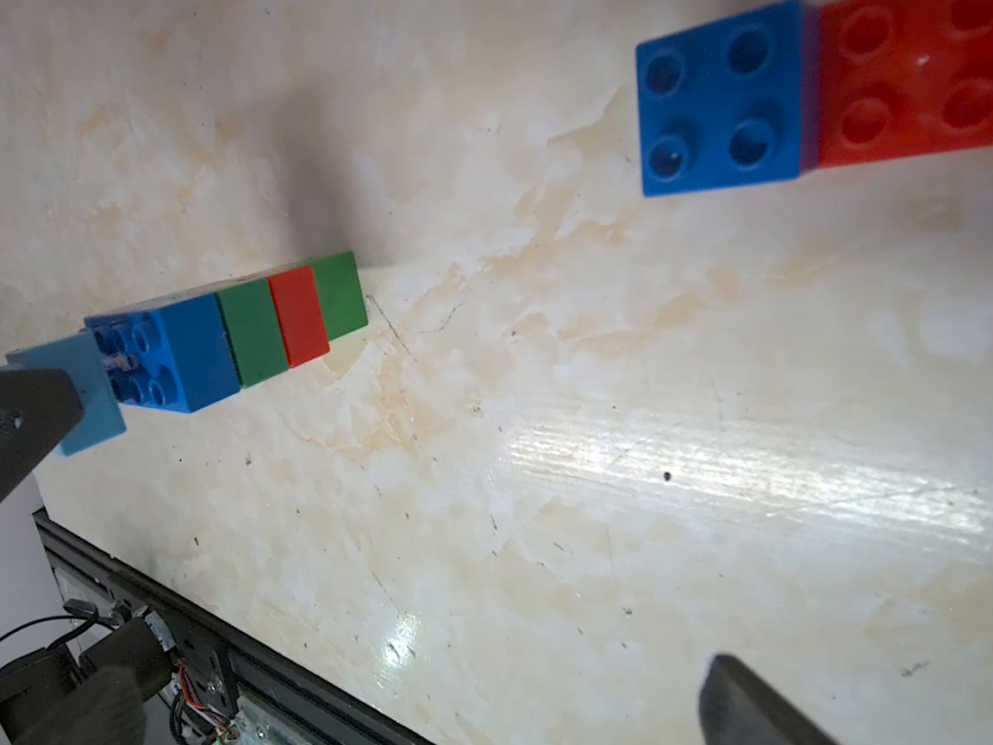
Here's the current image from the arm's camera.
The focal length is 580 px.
- In the camera on the hand, the dark blue square brick at pixel (722, 99) is how much up or down from the gripper center line? Roughly is fine. Use a full sentence.
- In the wrist camera image, the vertical offset of the dark blue square brick at pixel (722, 99) from the gripper's pointing line is 81 mm up.
- In the camera on the hand, the red brick at pixel (923, 82) is how much up or down from the gripper center line? Roughly is fine. Use a full sentence.
- In the wrist camera image, the vertical offset of the red brick at pixel (923, 82) from the gripper's pointing line is 84 mm up.
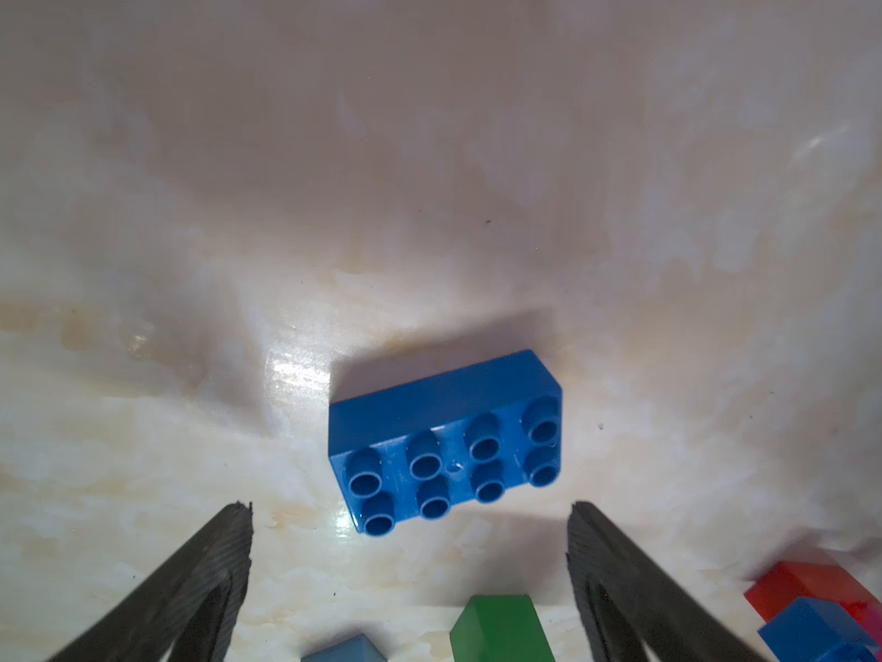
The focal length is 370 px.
- In the camera on the hand, the dark blue oblong brick is how much up or down from the gripper center line? Roughly is fine. Use a full sentence.
- In the wrist camera image, the vertical offset of the dark blue oblong brick from the gripper's pointing line is 17 mm up.
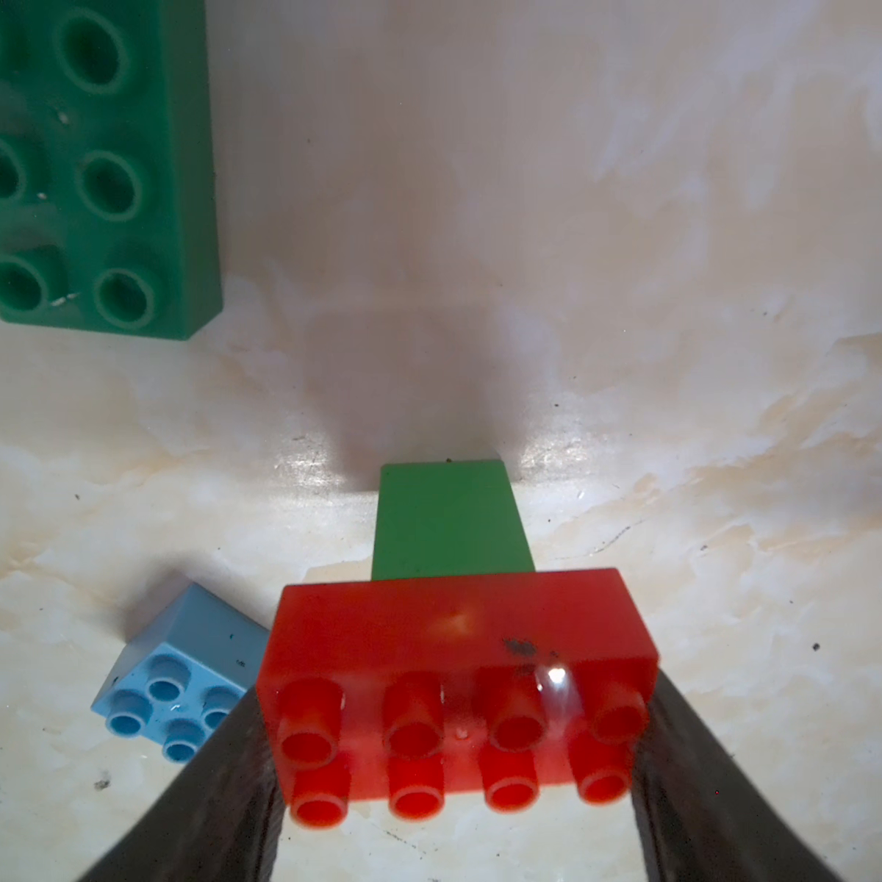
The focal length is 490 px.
- In the camera on the hand, the small green brick at pixel (451, 520) is how much up or down from the gripper center line? Roughly is fine. Use a full sentence.
- In the wrist camera image, the vertical offset of the small green brick at pixel (451, 520) from the gripper's pointing line is 24 mm up.
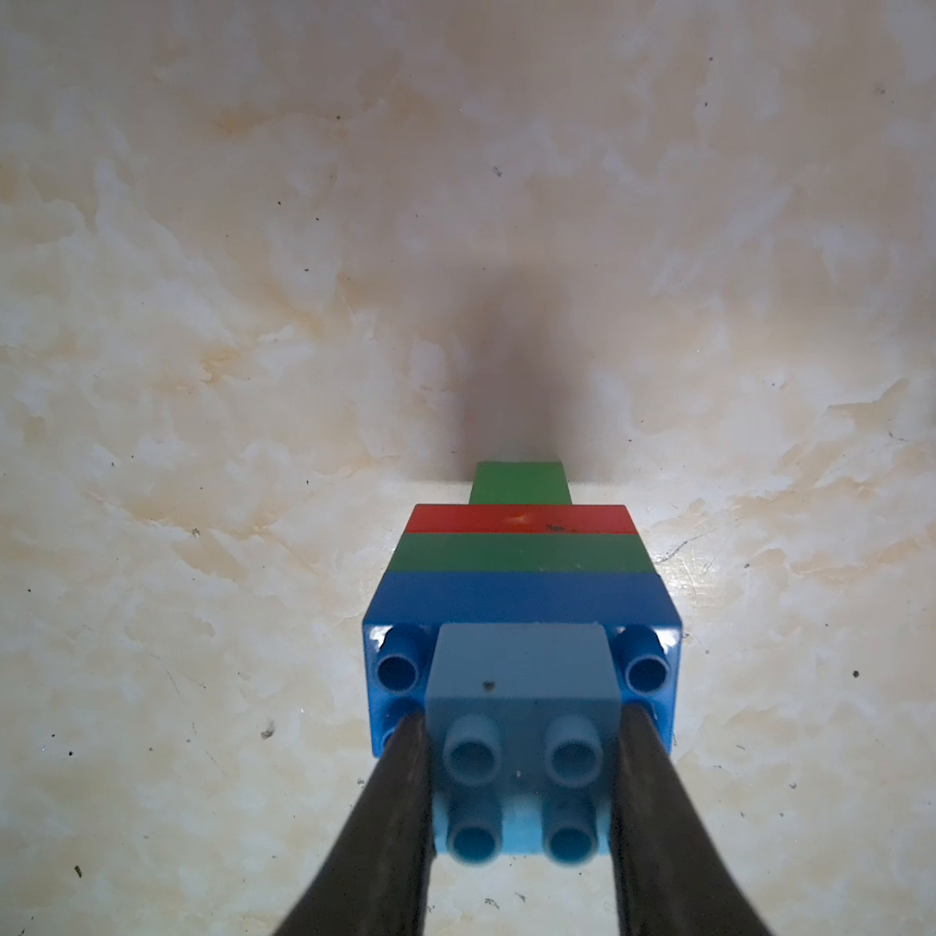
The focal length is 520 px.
- In the camera on the hand, the green block is how much up or down from the gripper center line? Roughly is fine. Use a full sentence.
- In the wrist camera image, the vertical offset of the green block from the gripper's pointing line is 11 mm up.
